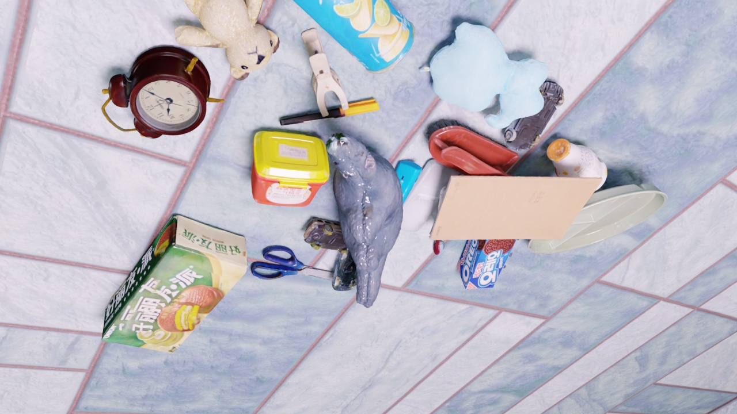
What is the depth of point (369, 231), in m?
0.652
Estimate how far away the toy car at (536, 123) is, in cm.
72.0
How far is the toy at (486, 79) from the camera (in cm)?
64.5
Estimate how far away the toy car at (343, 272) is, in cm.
86.0
